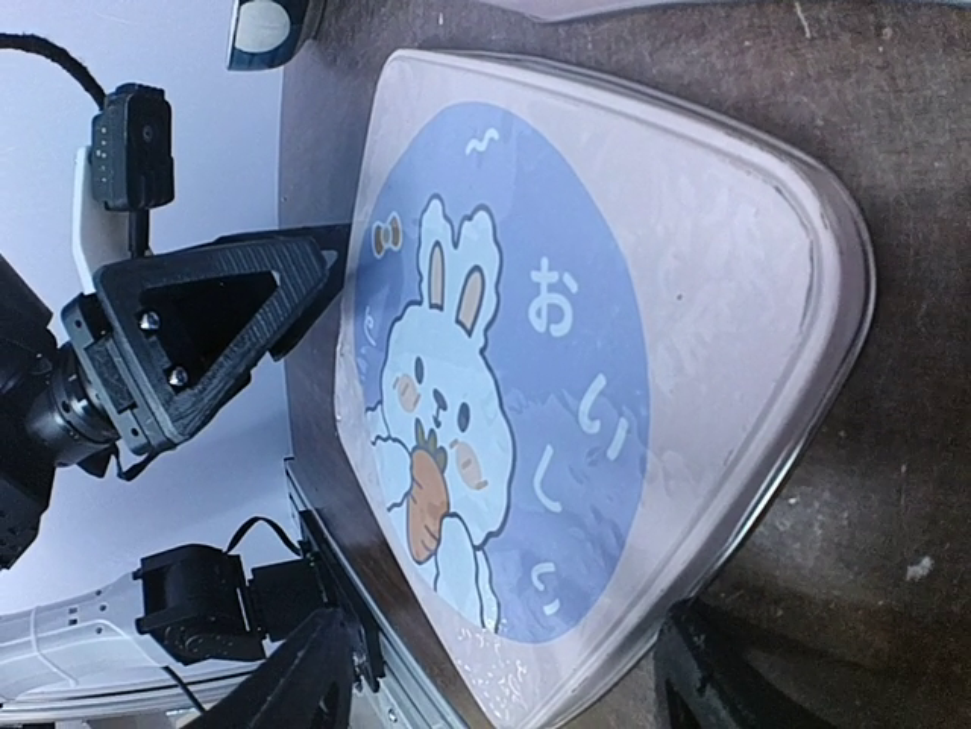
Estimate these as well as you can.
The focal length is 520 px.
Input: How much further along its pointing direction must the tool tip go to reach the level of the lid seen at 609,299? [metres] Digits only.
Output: 0.026
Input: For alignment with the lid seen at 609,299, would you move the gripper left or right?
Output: right
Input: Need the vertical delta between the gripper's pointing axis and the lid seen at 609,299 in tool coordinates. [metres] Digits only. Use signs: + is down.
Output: -0.060
